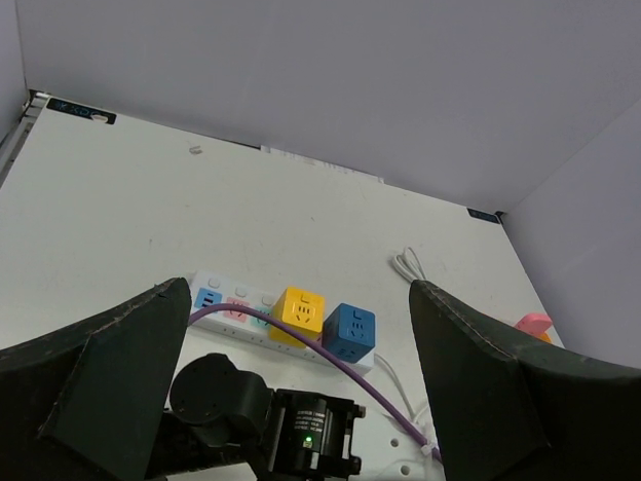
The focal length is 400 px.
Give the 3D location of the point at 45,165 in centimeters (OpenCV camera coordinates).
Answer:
(-43.8, -11.9, 62.9)

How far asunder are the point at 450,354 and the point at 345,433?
0.893 feet

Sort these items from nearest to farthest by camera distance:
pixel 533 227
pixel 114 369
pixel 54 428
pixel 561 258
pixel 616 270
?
pixel 54 428 < pixel 114 369 < pixel 616 270 < pixel 561 258 < pixel 533 227

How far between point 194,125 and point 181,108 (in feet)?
0.152

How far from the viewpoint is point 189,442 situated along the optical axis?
34.1 centimetres

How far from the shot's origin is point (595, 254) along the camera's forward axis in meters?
0.925

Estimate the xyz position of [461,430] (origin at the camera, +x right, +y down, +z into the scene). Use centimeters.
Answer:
(3.5, 4.7, 9.9)

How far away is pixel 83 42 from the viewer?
68.0 cm

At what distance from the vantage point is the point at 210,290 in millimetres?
583

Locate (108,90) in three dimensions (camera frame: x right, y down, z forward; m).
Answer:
(-0.403, -0.284, 0.754)

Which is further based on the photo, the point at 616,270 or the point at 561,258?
the point at 561,258

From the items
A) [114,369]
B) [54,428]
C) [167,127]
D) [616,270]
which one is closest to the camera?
[54,428]

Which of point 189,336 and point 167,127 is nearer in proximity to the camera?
point 189,336

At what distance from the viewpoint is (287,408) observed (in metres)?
0.366

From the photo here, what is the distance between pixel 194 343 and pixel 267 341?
0.102 metres

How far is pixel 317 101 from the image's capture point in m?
0.833

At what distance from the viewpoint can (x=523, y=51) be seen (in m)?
0.793

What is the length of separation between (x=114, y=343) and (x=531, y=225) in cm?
117.9

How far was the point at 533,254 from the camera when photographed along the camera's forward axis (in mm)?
1068

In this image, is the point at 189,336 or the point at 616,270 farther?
the point at 616,270

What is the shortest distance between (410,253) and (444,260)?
9.9cm

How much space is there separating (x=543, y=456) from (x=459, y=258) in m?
0.917

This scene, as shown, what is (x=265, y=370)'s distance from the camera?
1.894 ft
